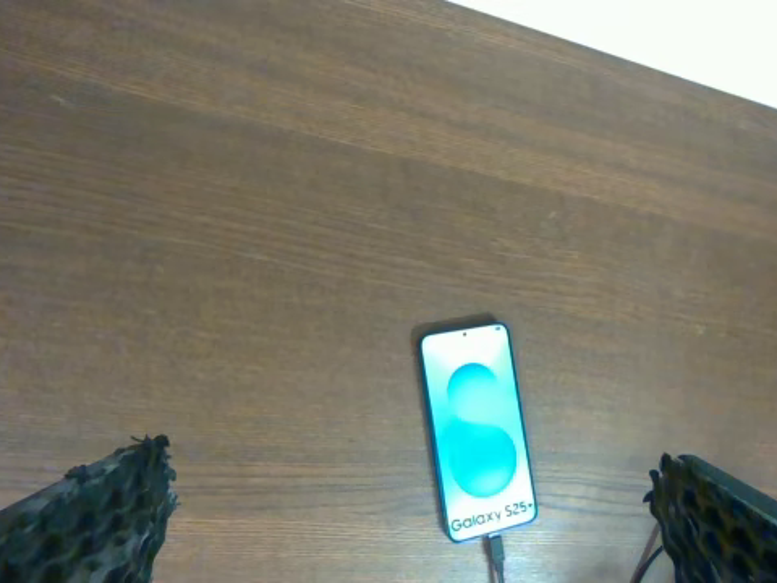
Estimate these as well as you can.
the phone how wide
Answer in inches. Roughly 2.9 inches.
How far is the phone from where the picture was taken in inches? That's 15.9 inches.
What length does the phone have in inches? around 6.2 inches
